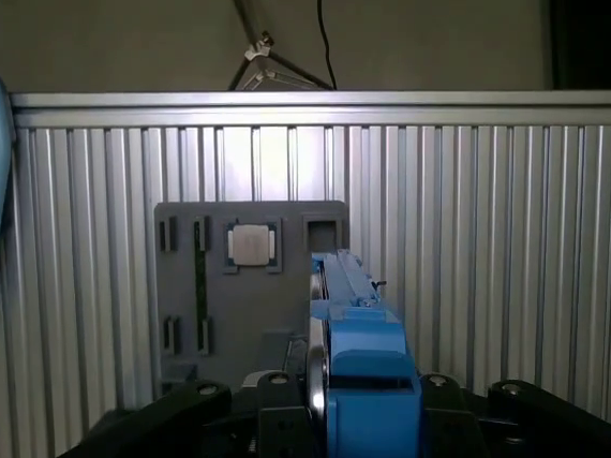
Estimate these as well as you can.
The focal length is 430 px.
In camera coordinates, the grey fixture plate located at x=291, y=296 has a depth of 46.2 cm.
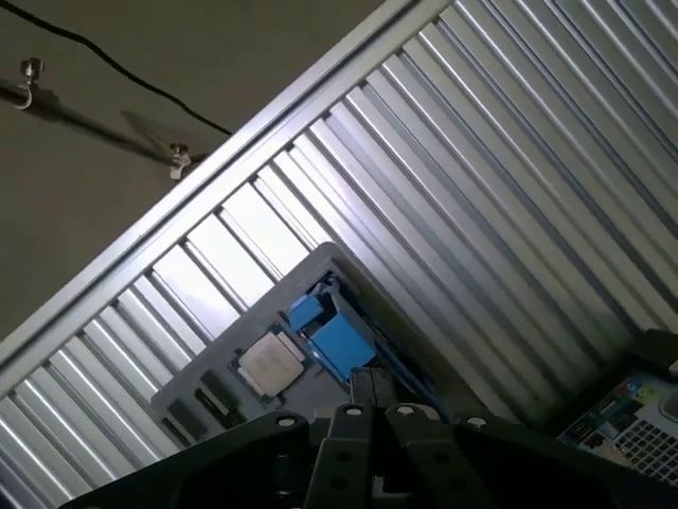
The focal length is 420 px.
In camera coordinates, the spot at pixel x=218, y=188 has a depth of 34.6 cm.
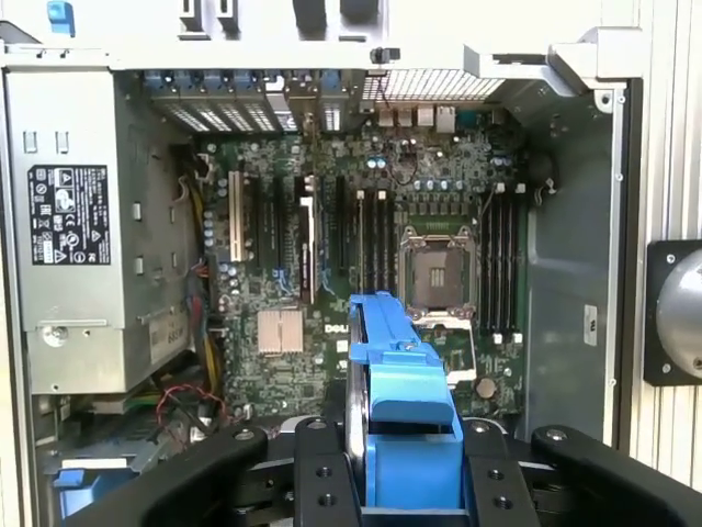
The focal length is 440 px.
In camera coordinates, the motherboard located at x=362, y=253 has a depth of 42.3 cm.
